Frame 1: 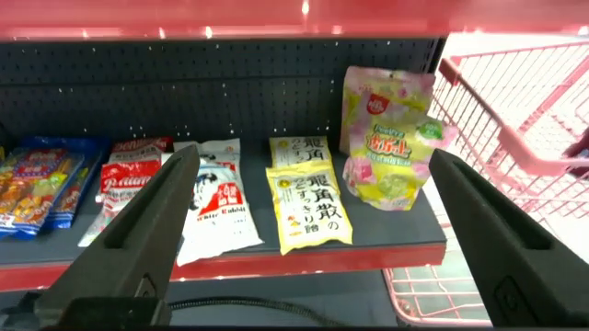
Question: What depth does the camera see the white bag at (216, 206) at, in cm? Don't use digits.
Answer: Forty-nine centimetres

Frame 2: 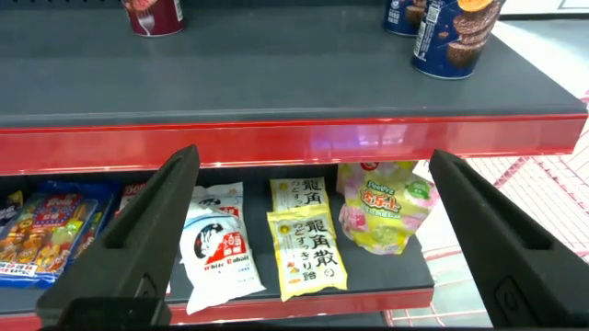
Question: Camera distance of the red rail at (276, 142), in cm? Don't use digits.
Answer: Twenty-six centimetres

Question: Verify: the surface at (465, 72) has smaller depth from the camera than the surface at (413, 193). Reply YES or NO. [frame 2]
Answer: YES

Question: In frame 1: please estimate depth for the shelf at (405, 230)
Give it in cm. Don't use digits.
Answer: Fifty-three centimetres

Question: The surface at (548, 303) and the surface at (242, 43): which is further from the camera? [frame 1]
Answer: The surface at (242, 43)

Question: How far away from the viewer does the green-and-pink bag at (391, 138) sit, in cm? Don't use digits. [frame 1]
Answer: Forty-eight centimetres

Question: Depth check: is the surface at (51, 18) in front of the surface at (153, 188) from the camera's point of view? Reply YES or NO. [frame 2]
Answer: NO

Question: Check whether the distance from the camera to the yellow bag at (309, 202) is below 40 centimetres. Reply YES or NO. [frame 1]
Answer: NO

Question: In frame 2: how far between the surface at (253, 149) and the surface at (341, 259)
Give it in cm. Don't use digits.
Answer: Thirty-eight centimetres

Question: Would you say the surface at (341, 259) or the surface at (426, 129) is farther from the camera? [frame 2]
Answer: The surface at (341, 259)

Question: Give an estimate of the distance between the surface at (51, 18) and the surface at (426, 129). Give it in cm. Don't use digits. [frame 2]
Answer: Fifty-one centimetres

